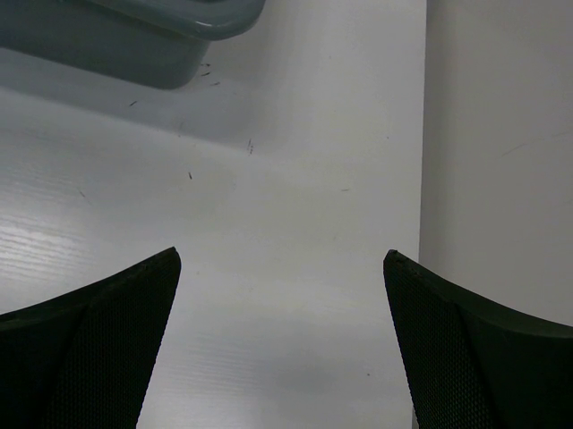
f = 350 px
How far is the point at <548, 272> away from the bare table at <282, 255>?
24.7 centimeters

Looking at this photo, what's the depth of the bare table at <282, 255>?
35.3 centimeters

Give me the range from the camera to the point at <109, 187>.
29.9 centimeters

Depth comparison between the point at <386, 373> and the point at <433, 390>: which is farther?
the point at <386, 373>

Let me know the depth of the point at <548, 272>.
31.8 centimeters

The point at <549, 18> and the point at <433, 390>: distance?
45.5 centimeters

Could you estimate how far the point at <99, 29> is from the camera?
26.8 centimeters

